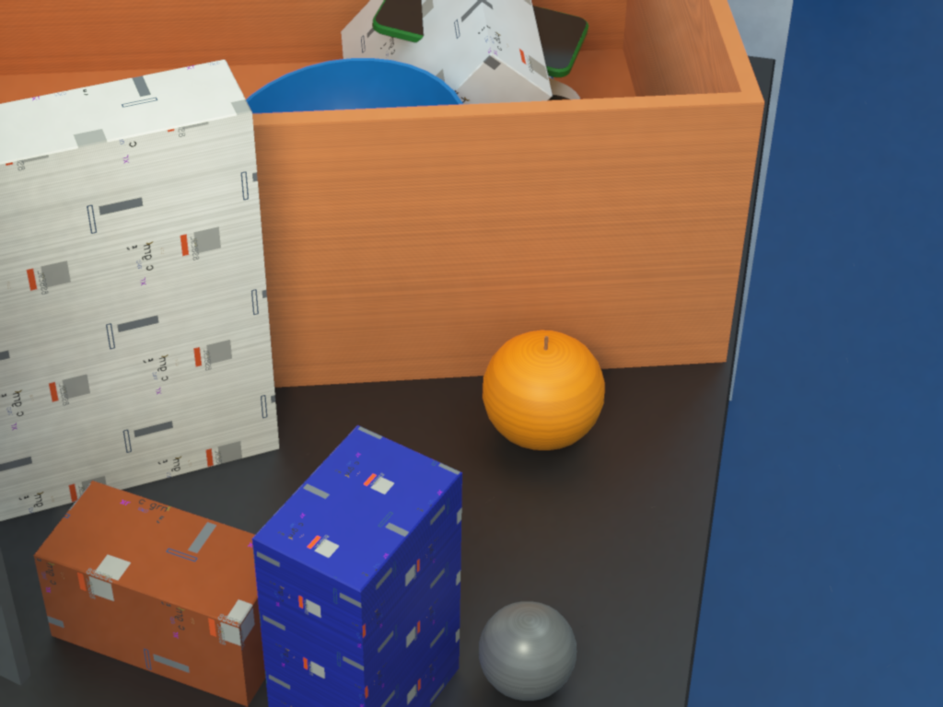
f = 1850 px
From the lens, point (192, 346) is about 45 inches away.
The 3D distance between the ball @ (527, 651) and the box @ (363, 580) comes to 6 inches.
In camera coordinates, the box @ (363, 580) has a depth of 36 inches.
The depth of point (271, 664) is 40 inches.
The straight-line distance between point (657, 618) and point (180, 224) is 15 inches.
